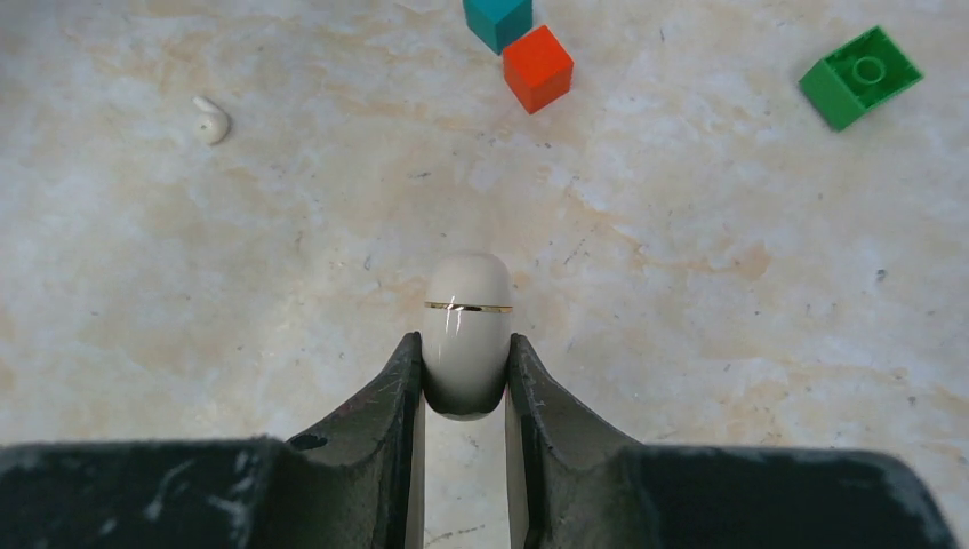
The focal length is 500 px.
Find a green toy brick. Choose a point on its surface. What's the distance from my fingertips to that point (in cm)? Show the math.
Where the fingertips would meet: pixel (471, 346), depth ≈ 14.9 cm
Green toy brick: pixel (866, 73), depth ≈ 22.7 cm
Forward = object depth − fingertip depth = 22.7 − 14.9 = 7.8 cm
Right of the fingertips ≈ 18.1 cm
Down from the fingertips ≈ -11.5 cm
Straight-line distance = √(forward² + right² + down²) = √(7.8² + 18.1² + (-11.5)²) = 22.8 cm
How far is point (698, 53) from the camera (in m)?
0.252
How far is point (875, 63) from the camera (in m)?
0.221
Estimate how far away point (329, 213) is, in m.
0.253
